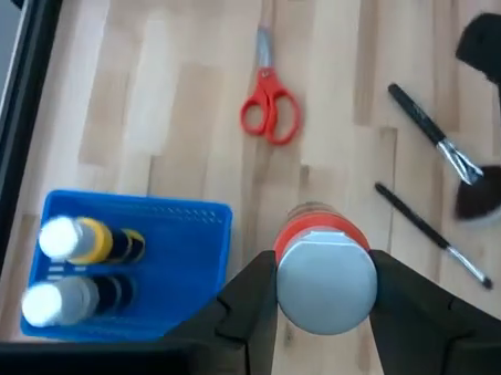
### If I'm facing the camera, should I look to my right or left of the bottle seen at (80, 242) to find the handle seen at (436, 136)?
Left

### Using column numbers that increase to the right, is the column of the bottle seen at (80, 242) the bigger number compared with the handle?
No

